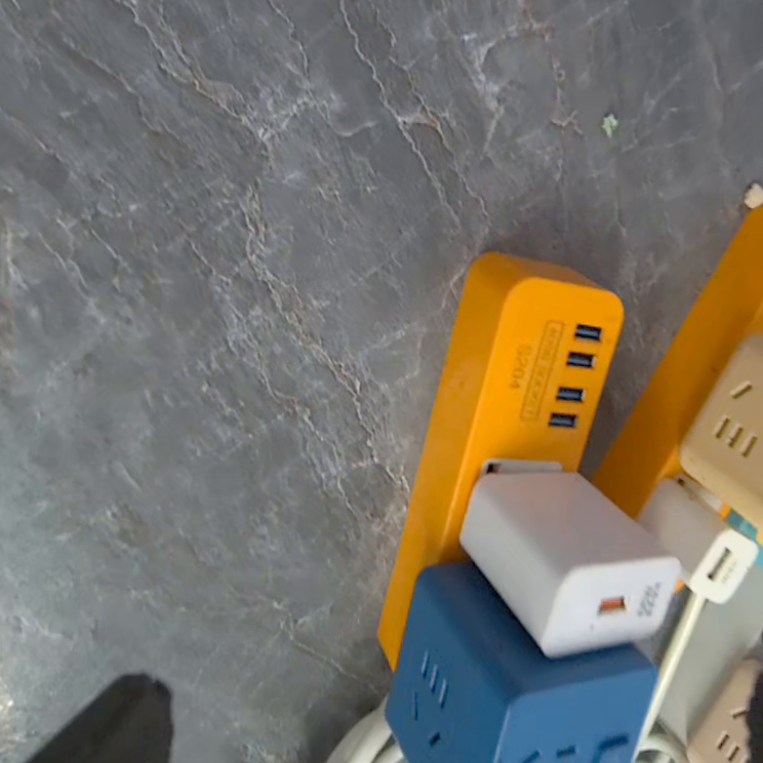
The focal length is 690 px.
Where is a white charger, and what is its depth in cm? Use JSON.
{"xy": [567, 565], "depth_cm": 19.5}
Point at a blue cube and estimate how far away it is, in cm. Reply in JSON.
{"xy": [518, 736], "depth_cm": 19.0}
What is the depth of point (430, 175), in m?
0.232
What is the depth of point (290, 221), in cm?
21.8
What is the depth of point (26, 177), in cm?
18.6
